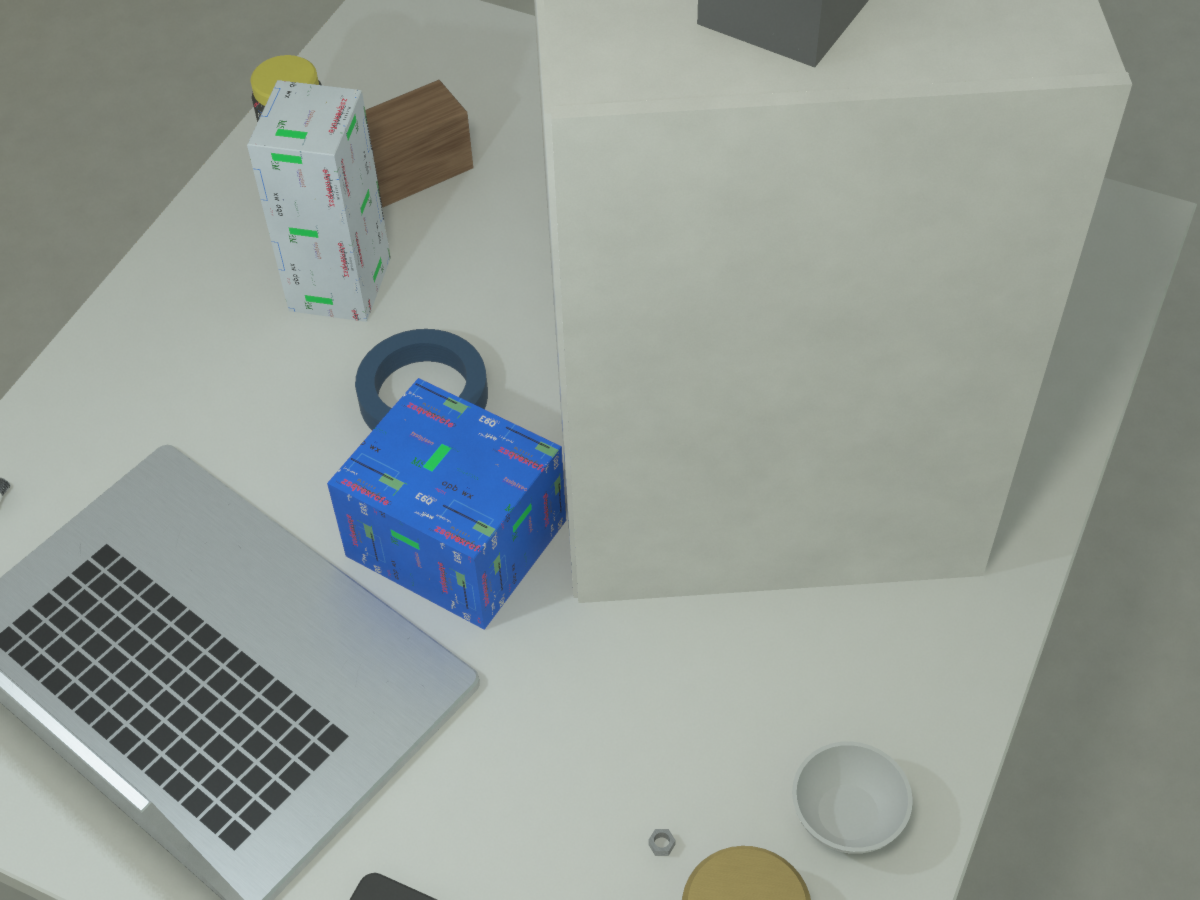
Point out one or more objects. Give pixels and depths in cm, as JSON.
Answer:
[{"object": "box", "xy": [450, 501], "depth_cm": 120.1}]

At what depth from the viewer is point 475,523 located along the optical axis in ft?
3.901

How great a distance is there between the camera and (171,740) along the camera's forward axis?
3.886 feet

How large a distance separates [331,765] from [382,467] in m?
0.217

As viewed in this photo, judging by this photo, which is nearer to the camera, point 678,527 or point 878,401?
point 878,401

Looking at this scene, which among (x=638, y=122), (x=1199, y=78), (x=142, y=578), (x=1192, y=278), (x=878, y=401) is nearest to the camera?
(x=638, y=122)

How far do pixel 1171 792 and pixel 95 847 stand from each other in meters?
1.395

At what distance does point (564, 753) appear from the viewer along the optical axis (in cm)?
118.7

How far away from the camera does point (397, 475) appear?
1.216m

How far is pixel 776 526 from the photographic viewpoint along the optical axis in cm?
119.8

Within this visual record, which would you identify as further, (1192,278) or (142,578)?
(1192,278)

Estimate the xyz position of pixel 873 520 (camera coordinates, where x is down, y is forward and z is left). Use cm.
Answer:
(5.1, 120.0, -19.7)

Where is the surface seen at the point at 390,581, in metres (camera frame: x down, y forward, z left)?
(0.101, 1.277, 0.161)

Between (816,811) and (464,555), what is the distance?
0.303m

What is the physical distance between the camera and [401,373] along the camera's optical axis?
1403 mm

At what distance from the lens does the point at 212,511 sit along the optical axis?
1306 millimetres

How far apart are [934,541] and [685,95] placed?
0.471 metres

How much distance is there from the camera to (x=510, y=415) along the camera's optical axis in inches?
54.06
